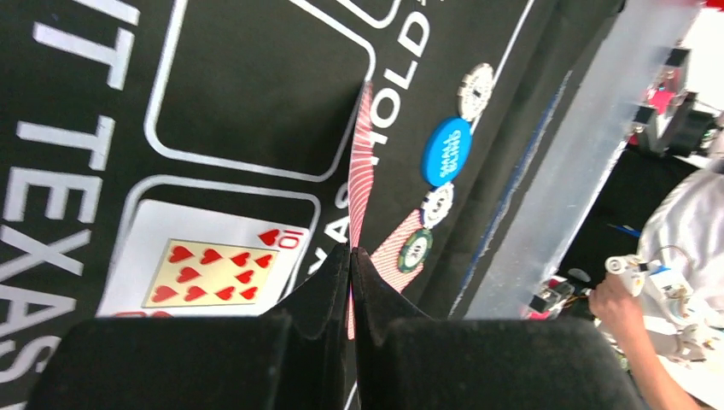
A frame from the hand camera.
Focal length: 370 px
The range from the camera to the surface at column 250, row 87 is 14.3 centimetres.
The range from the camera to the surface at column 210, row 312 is 17.8 centimetres.
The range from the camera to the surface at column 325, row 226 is 20.9 centimetres.
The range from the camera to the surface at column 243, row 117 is 14.7 centimetres.
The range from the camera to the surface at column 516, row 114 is 32.2 centimetres.
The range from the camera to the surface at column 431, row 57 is 21.0 centimetres.
